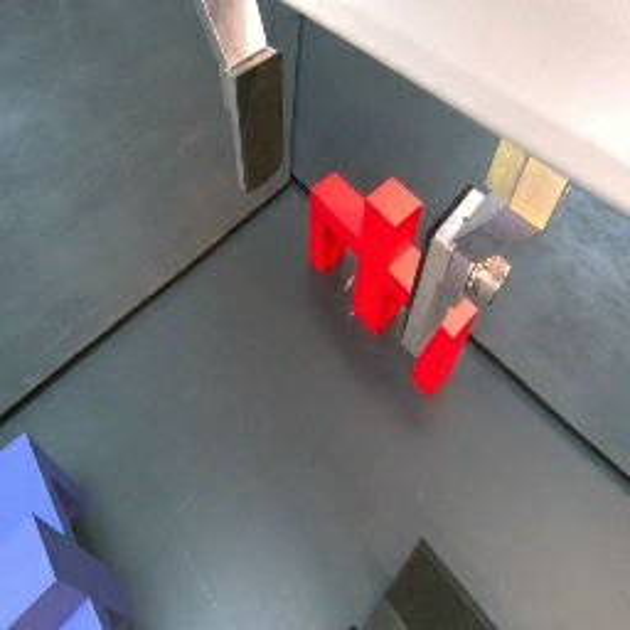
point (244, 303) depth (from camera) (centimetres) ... 36.7
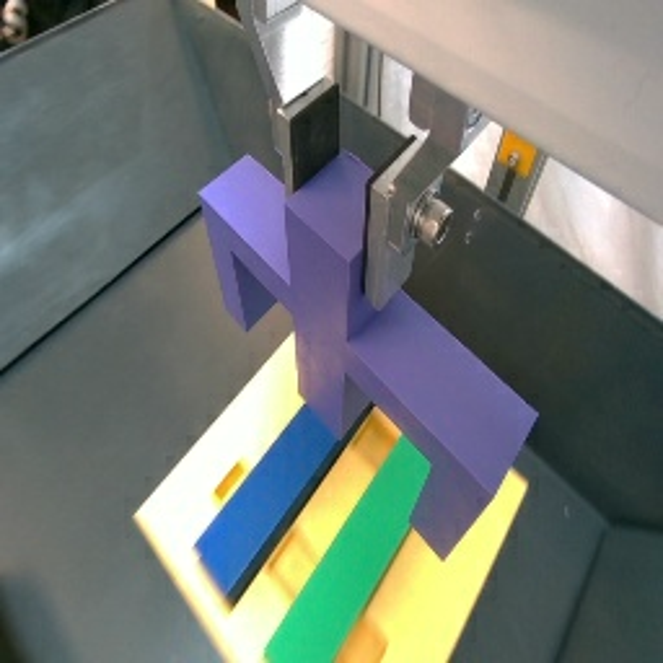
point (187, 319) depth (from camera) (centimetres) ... 47.4
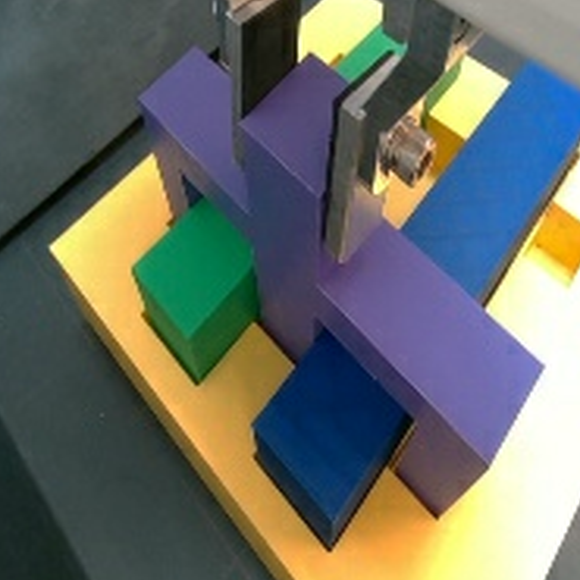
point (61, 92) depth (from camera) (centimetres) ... 31.7
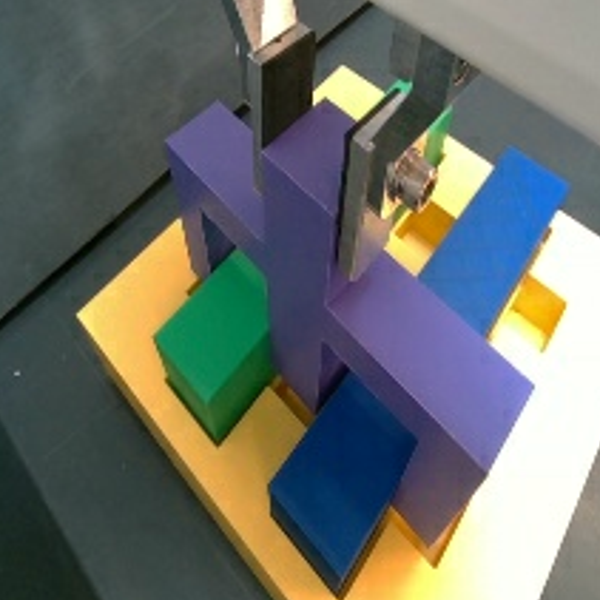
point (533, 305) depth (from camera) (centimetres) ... 26.1
